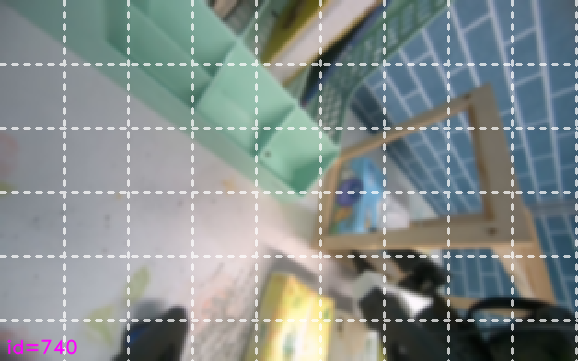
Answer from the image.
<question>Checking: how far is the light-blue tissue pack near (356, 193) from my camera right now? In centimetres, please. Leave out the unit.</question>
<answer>32.1</answer>
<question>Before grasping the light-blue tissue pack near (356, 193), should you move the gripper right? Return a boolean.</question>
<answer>true</answer>
